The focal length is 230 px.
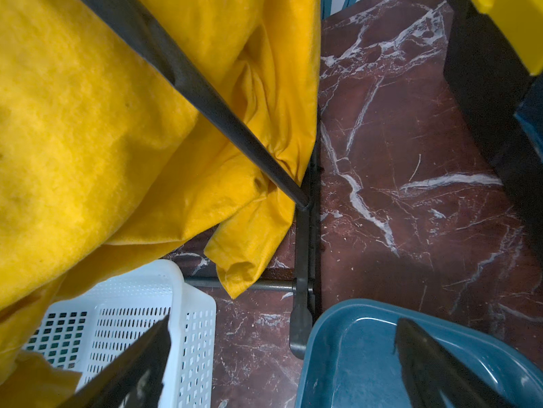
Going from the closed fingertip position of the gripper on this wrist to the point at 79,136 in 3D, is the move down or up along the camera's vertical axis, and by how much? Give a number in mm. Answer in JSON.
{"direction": "up", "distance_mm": 76}

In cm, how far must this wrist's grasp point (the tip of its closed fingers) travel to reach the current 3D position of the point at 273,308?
20.8

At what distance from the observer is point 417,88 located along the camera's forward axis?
288 mm

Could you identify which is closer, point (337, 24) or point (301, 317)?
point (301, 317)

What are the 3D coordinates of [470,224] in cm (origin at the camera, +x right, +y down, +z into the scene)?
(20.2, 2.0, 22.2)

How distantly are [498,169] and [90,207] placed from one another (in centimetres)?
32.6

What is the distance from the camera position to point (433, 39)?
0.297m

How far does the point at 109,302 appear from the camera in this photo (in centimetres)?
42.1

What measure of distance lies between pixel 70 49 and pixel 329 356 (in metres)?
0.283

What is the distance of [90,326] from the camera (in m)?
0.415

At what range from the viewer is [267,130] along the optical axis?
0.722ft

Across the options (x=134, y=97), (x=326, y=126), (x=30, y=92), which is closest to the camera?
(x=30, y=92)

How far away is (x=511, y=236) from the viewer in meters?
0.205

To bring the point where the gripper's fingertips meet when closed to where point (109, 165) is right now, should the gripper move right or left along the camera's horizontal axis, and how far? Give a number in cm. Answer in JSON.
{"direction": "left", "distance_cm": 8.1}

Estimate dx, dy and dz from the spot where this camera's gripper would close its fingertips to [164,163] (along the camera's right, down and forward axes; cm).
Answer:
(-7.0, -7.3, 4.5)

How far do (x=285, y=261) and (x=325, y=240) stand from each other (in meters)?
0.059

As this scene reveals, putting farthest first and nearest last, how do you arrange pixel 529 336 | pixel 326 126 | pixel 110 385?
pixel 326 126, pixel 529 336, pixel 110 385

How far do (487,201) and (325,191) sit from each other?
16.8 centimetres

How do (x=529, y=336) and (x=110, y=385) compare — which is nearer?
(x=110, y=385)

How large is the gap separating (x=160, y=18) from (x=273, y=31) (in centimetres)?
10.5

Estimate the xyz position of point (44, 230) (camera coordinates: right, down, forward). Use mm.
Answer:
(-102, 11, 108)

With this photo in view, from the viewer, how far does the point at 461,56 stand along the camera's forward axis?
209 mm

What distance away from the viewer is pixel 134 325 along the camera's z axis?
0.381 m

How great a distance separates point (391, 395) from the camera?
8.29 inches

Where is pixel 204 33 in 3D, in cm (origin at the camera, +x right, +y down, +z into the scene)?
(-3.6, -8.7, 12.6)

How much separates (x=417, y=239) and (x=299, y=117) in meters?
0.175

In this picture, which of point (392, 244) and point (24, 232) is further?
point (392, 244)
